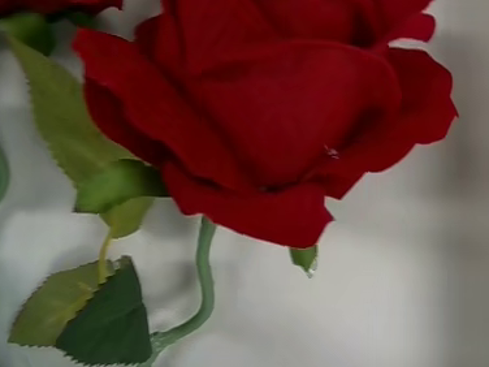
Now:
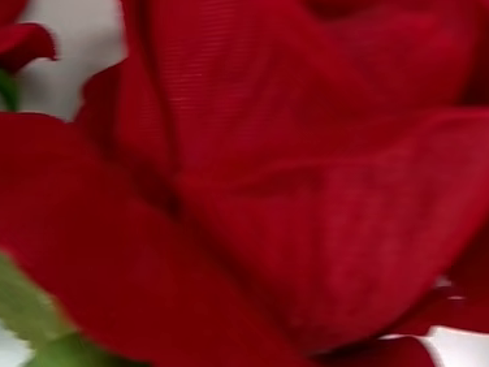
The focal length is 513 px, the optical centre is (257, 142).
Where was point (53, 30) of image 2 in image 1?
out of view
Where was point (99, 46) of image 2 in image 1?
[150, 2]
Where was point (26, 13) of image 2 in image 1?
out of view
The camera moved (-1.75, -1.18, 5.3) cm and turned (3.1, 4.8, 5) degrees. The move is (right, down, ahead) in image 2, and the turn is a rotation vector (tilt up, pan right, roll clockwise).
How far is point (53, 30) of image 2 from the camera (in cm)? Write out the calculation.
Match in image 1: out of view, so can't triangulate
Depth by eye ≈ 11.4 cm
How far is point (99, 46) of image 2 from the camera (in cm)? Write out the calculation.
Match in image 1: (150, 2)
Lens distortion: small
Corrected for the turn = (150, 2) rotated by (-3.1, -4.8, -5) degrees = (95, 40)
Shift in y = 40 − 46 = -6 px, too small to triangulate
Depth by eye ≈ 11.5 cm
